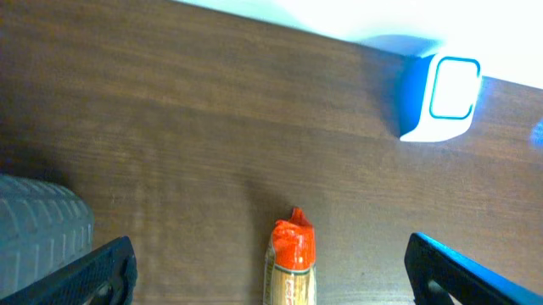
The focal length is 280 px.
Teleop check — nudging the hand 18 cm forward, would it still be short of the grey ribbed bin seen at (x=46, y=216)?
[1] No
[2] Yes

[1]

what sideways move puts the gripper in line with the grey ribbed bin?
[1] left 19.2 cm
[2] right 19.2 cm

[1]

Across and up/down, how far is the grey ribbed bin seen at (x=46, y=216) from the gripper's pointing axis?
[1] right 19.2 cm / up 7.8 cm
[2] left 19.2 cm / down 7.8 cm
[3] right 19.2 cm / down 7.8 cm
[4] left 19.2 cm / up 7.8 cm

[2]

